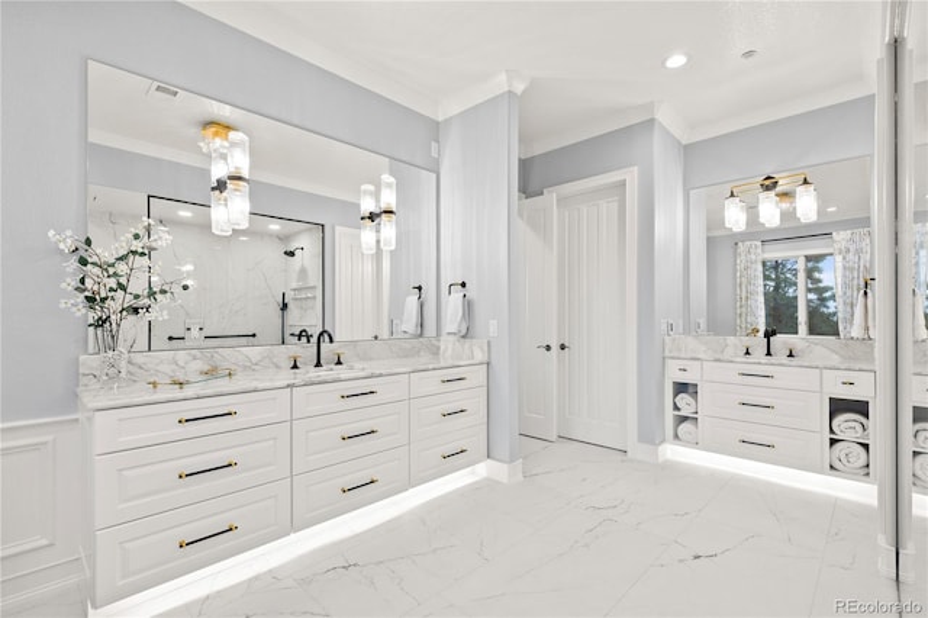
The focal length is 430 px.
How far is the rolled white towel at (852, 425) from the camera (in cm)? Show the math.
Endpoints: (830, 423), (870, 426)
Actual size: about 26.1 cm
Apparent size = sqrt((870 - 830)^2 + (426 - 423)^2) = 40 px
Distance = focal length * actual size / apparent size = 430 * 26.1 / 40 = 280.6 cm
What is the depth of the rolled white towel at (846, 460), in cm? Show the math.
Endpoints: (828, 458), (869, 458)
Actual size: about 26.5 cm
Apparent size = 869 - 828 = 41 px
Distance = focal length * actual size / apparent size = 430 * 26.5 / 41 = 277.9 cm
